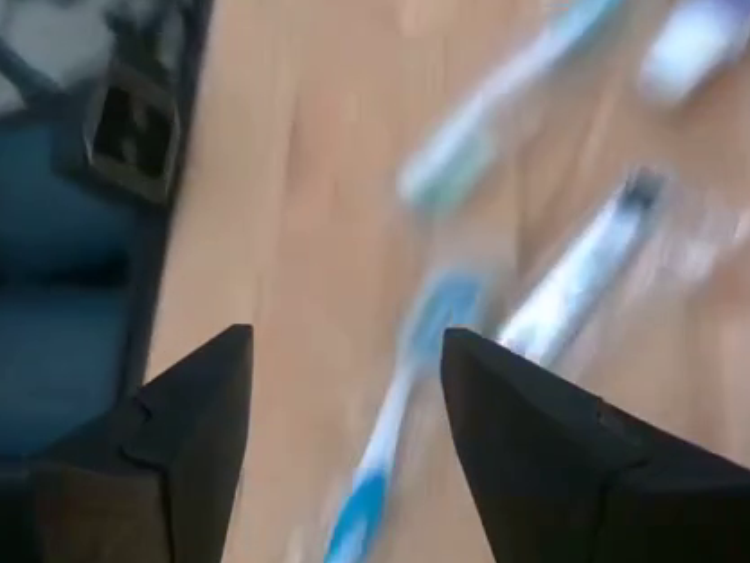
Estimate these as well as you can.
Next target the blue toothbrush located at [380, 441]: what gripper-frame move gets the fingertips there?
1.4 cm to the right; 7.0 cm down; 6.0 cm forward
